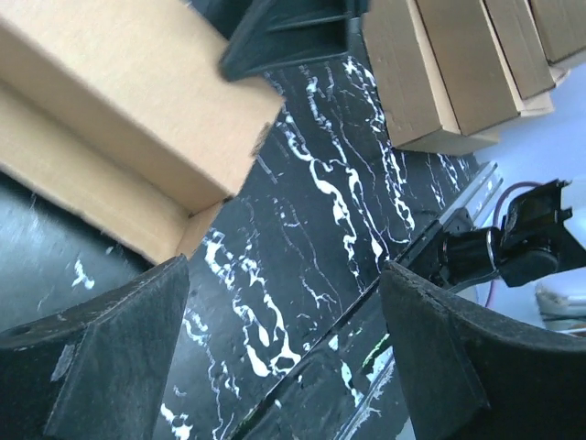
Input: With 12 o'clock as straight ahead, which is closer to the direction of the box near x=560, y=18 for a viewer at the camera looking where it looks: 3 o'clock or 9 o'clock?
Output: 3 o'clock
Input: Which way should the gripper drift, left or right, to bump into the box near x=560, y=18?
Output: right
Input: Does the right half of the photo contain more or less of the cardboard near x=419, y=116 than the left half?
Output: more
